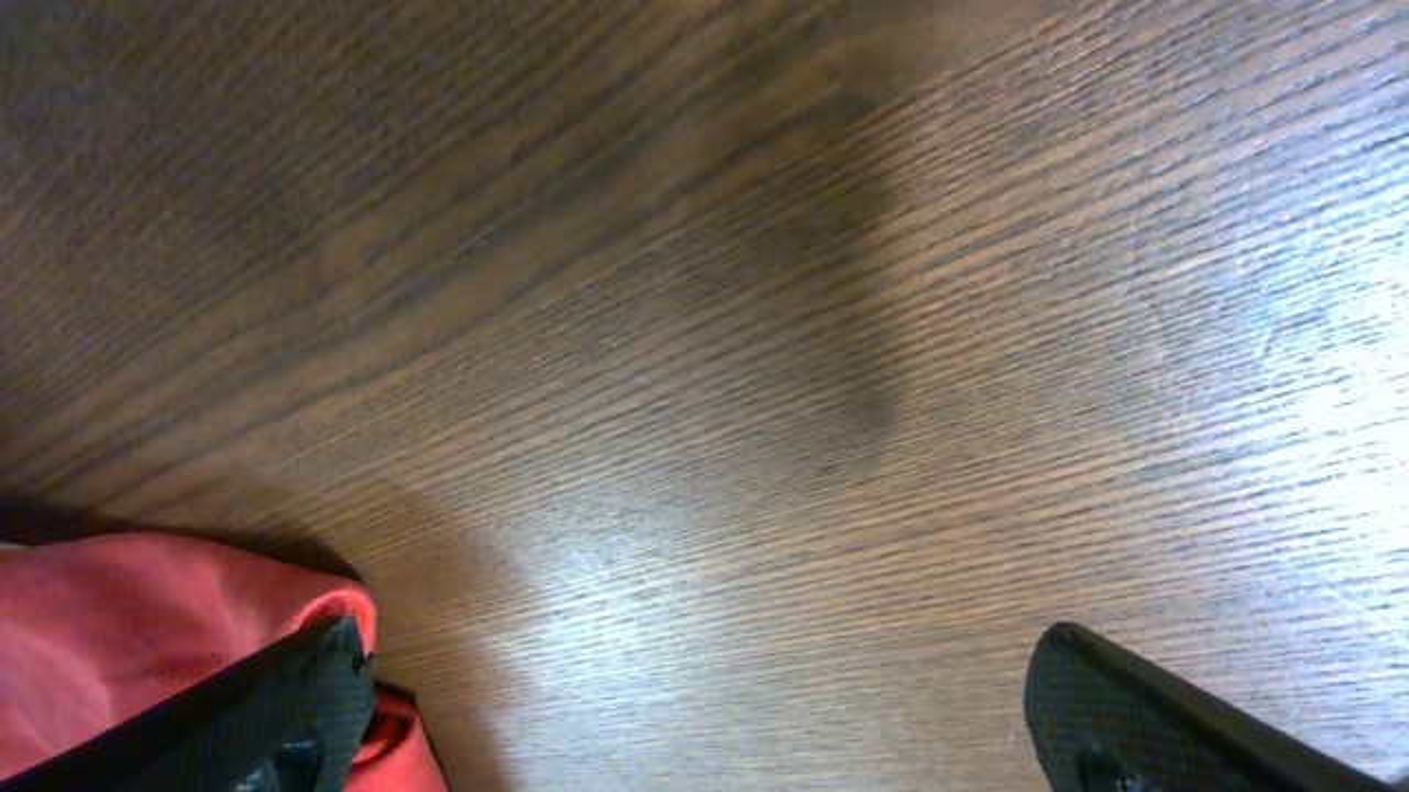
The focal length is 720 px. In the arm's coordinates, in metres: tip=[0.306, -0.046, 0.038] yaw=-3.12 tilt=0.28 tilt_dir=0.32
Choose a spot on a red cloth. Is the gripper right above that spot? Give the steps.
Red cloth: at (135, 608)
Going straight down, the gripper lands at: (769, 453)
Gap right in the picture ≈ -0.170 m
Gap up in the picture ≈ -0.069 m
Picture right, in the arm's axes = (cos(yaw), sin(yaw)) = (cos(-3.12), sin(-3.12)) = (-1.000, -0.022)
Picture up, in the arm's axes = (-sin(yaw), cos(yaw)) = (0.022, -1.000)
Move = gap right × picture right + gap up × picture up = -0.170 × (-1.000, -0.022) + (-0.069) × (0.022, -1.000) = (0.168, 0.073) m
Goal = tip + move = (0.306, -0.046) + (0.168, 0.073) = (0.474, 0.027) m
Distance to move = √(0.168² + 0.073²) = 0.183 m
Lined up (within 0.02 m)? 0.183 ≥ 0.02, so no
